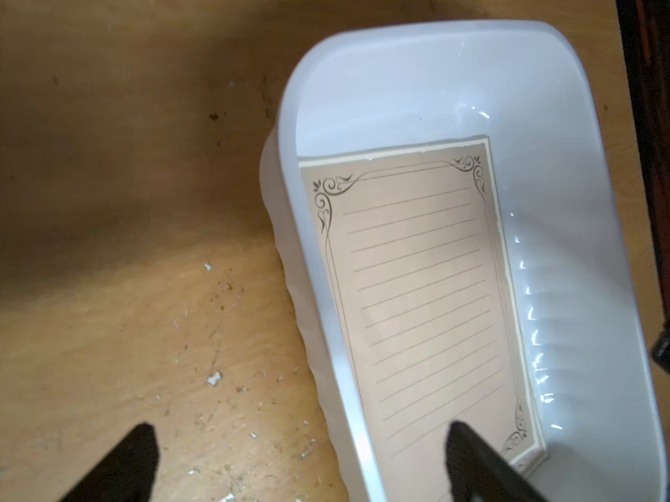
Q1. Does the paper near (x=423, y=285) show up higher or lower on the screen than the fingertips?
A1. higher

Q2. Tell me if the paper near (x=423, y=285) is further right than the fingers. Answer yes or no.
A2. yes

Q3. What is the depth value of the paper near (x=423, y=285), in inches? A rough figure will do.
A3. about 10 inches

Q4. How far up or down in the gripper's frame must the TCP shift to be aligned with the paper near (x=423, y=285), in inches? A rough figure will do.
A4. down: 2 inches

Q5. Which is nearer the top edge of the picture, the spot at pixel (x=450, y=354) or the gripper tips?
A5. the spot at pixel (x=450, y=354)

